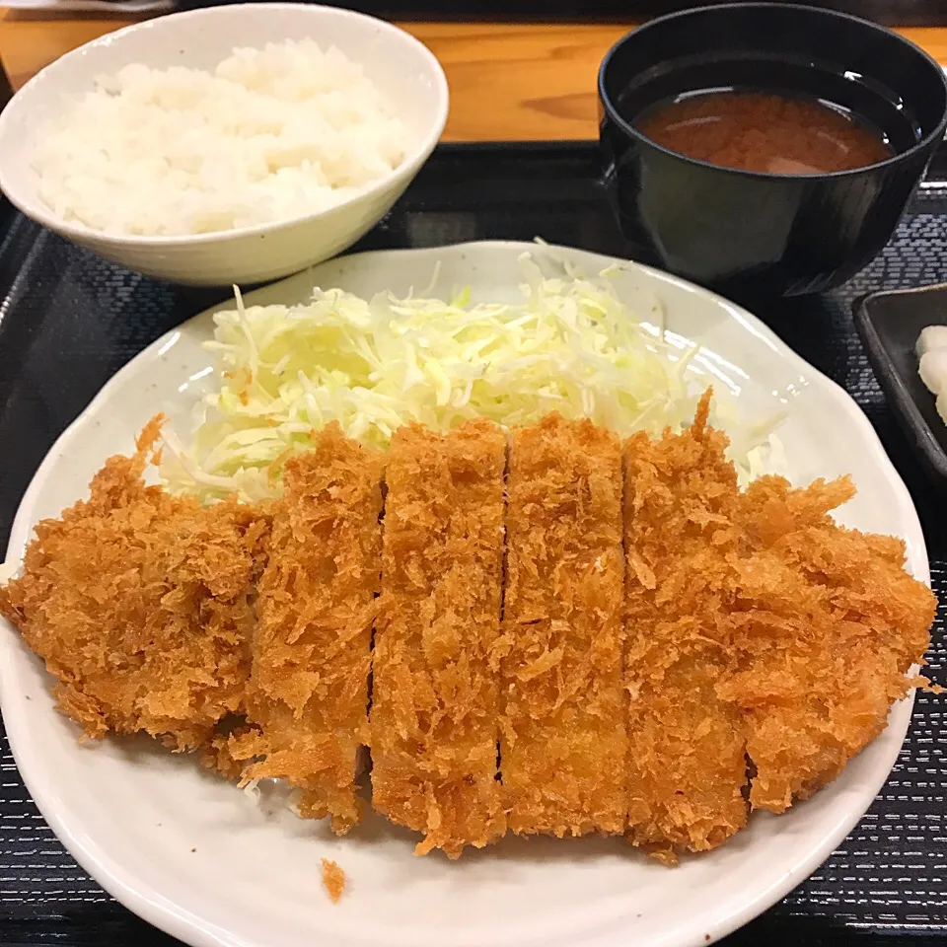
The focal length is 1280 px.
(1) In this image, which is closer: the sliced tonkatsu piece @ <680, 641> or the shredded cabbage @ <433, 377>? Reply in plain English.
Solution: It looks like the sliced tonkatsu piece is nearer.
(2) longest dimension the shredded cabbage @ <433, 377>
Roughly is fine. Reply in plain English.
Solution: It's 17 cm long.
(3) What is the real-world size of the brown broth @ <763, 132> at its longest? Roughly is fine. Reply in plain English.
Solution: 8 cm or so.
